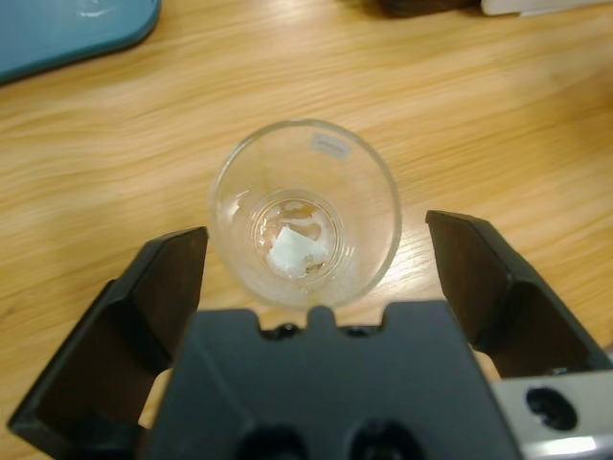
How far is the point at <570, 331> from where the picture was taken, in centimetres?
6

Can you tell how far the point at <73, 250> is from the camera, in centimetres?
17

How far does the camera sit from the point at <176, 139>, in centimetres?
18

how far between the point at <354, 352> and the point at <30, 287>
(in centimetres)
20

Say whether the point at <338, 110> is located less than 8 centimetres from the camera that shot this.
No

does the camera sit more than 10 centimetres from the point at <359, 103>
Yes

